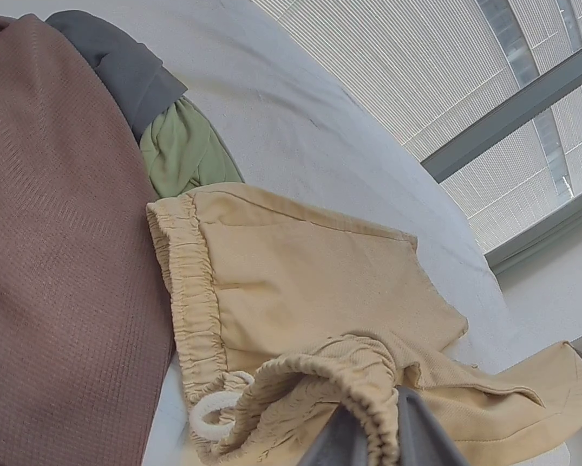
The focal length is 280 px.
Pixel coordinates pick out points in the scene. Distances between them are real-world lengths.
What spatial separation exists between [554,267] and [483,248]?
1.843 ft

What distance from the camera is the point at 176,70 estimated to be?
0.329 metres

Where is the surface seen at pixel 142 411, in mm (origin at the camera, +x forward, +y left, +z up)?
(131, 85, -90)

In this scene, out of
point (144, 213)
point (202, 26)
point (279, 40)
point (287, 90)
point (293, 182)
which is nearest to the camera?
point (144, 213)

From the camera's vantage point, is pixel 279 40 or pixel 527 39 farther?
pixel 527 39

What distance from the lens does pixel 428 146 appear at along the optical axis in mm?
1381

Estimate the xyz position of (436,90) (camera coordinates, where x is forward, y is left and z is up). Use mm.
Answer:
(1144, -659, 708)

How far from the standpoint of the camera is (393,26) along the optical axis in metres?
0.949

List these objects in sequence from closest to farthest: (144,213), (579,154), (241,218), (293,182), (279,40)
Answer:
1. (144,213)
2. (241,218)
3. (293,182)
4. (279,40)
5. (579,154)

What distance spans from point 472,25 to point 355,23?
526 mm

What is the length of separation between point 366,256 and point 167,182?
0.266m

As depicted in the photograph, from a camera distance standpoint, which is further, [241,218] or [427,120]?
[427,120]

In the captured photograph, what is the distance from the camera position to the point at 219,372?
16.1 centimetres

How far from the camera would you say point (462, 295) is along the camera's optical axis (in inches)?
24.07

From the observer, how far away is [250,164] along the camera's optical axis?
1.127 ft

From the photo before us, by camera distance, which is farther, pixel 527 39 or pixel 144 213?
pixel 527 39

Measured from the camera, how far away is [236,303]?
0.187m

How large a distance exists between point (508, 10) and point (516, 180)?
1.022 m

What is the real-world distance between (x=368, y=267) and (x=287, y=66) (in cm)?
55.2

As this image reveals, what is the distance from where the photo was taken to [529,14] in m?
0.774

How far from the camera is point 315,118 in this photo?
0.580 m

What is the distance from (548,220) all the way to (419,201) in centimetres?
148.8

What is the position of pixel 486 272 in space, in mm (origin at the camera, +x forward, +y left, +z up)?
(1039, -866, -179)
